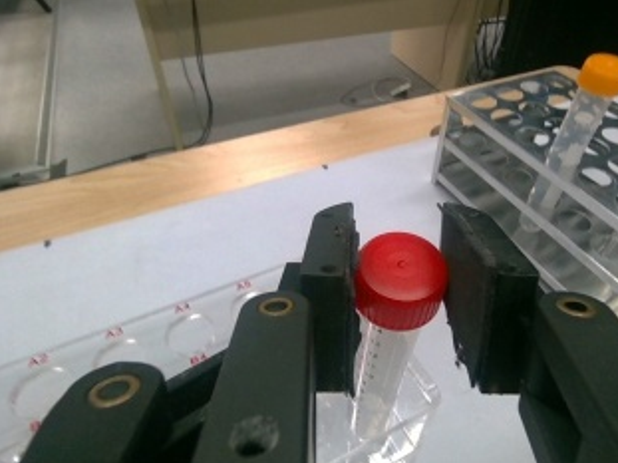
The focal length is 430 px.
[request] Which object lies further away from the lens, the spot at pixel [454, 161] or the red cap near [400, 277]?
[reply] the spot at pixel [454, 161]
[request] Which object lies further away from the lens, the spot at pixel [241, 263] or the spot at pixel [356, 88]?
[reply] the spot at pixel [356, 88]
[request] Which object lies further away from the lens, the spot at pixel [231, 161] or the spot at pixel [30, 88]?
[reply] the spot at pixel [30, 88]
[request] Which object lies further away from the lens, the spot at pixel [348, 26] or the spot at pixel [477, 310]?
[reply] the spot at pixel [348, 26]
